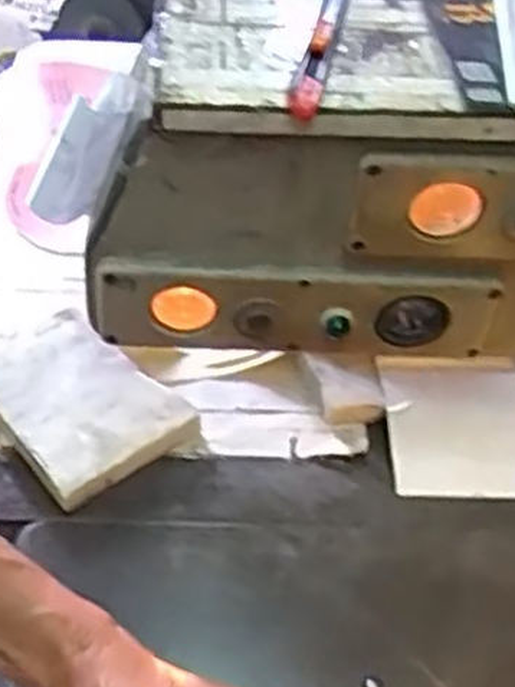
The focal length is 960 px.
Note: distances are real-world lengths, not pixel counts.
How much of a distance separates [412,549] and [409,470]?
0.062 metres

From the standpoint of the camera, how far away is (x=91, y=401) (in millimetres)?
667

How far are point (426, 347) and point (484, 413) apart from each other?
0.137 metres

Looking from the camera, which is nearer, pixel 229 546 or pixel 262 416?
pixel 229 546

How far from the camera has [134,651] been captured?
1.368 feet

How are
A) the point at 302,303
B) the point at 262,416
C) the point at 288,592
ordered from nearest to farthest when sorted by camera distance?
1. the point at 302,303
2. the point at 288,592
3. the point at 262,416

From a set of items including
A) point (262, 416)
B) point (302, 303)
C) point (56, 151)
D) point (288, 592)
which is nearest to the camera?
point (56, 151)

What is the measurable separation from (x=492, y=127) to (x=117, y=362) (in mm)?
338

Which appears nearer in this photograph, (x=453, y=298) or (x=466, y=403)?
(x=453, y=298)

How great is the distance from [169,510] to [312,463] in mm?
109

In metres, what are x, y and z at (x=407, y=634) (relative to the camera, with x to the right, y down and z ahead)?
(0.091, 0.177, 0.595)

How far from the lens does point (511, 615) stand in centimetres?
61.1

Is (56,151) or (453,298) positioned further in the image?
(453,298)

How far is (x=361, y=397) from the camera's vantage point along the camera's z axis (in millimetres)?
697

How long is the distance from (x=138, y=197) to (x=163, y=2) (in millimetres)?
110

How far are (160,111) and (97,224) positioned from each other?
0.104 m

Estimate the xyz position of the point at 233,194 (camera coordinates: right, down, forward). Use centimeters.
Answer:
(-1.3, -8.0, 51.1)

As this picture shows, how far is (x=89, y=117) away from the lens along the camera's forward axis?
1.601ft

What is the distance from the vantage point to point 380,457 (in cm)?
67.7

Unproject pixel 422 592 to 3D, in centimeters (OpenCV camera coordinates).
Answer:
(10.3, 15.6, 61.1)

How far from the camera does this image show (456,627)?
60.2cm

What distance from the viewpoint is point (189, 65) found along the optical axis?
1.568 feet

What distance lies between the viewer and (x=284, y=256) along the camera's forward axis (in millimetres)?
541
